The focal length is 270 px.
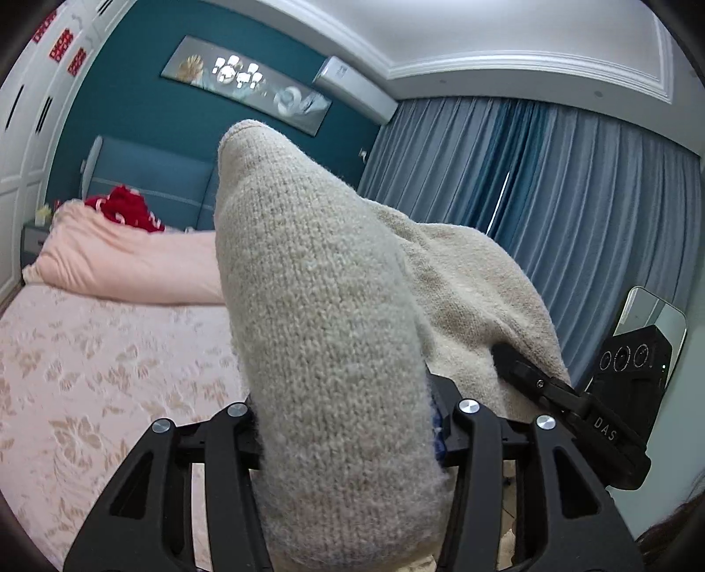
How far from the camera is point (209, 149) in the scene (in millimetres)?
1601

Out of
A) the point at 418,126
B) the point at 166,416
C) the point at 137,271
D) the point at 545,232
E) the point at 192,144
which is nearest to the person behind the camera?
the point at 166,416

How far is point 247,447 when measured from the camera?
6.3 cm

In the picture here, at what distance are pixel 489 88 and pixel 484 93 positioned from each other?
0.098 meters

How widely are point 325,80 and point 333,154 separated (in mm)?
722

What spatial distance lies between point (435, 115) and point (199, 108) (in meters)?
1.909

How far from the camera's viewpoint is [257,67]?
1532 mm

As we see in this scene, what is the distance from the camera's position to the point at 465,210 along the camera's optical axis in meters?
1.682

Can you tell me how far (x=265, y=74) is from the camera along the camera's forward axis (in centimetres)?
160.0

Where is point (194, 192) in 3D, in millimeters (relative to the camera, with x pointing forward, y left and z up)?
(1596, 1100, 657)

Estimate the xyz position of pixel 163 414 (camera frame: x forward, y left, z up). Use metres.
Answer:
(0.480, 0.451, -0.310)

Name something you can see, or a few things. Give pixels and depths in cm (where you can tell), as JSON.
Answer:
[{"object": "cream knitted sweater", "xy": [326, 335]}, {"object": "pink duvet", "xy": [128, 264], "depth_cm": 79.9}, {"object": "bed", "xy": [88, 379]}]

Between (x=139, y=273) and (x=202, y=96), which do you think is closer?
(x=139, y=273)

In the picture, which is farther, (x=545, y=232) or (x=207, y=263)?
(x=545, y=232)

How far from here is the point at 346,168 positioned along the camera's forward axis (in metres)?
2.442

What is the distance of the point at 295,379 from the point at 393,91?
9.297ft

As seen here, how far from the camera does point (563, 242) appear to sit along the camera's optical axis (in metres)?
1.209

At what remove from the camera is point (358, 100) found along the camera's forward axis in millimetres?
2073
